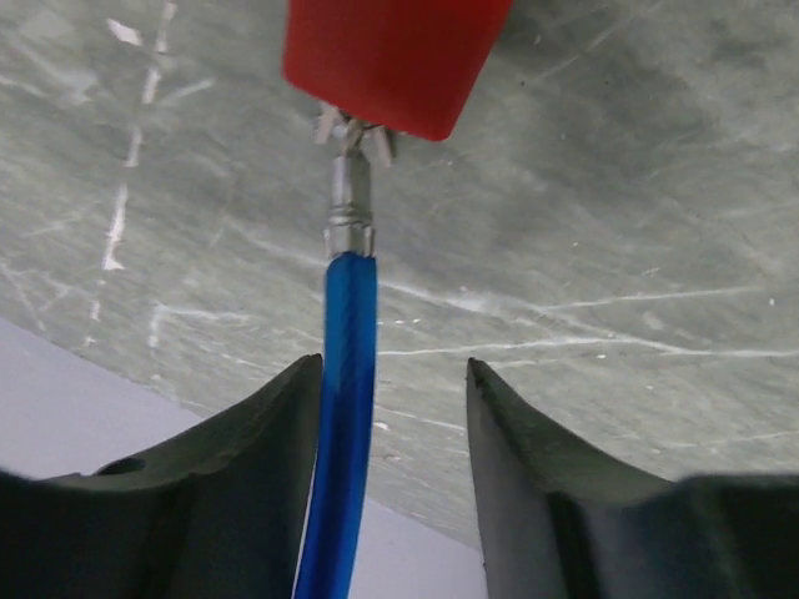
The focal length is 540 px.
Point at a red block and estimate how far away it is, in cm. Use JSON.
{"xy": [386, 56], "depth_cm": 8.7}
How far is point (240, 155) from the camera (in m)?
0.155
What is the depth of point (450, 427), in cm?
29.6
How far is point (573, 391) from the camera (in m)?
0.210
